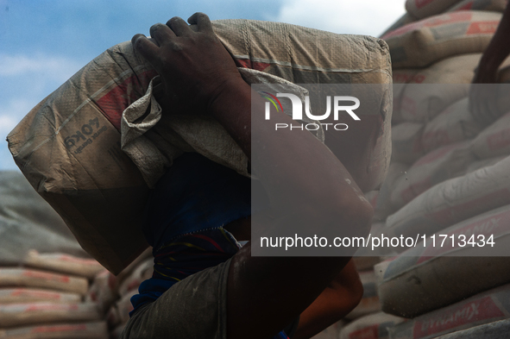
[request] Tell me how long the large sack on shoulder near <122, 79> is, end to end. Roughly is fine. Say it as you would aloud.
[reply] five hundred sixty millimetres
